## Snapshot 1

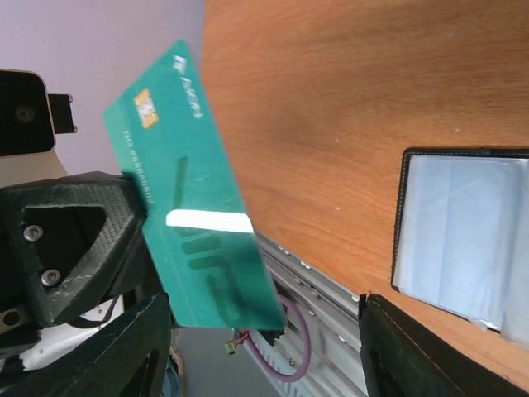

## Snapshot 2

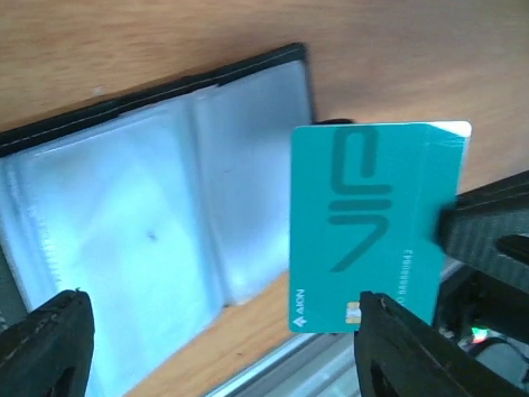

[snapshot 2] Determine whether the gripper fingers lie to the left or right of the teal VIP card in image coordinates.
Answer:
left
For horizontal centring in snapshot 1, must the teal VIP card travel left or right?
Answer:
right
